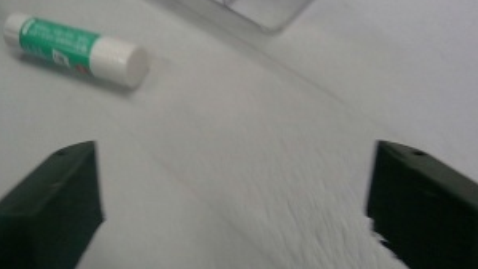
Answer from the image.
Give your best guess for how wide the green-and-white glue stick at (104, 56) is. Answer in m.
Around 0.023 meters across.
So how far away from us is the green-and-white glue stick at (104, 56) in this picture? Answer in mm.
That's 205 millimeters.
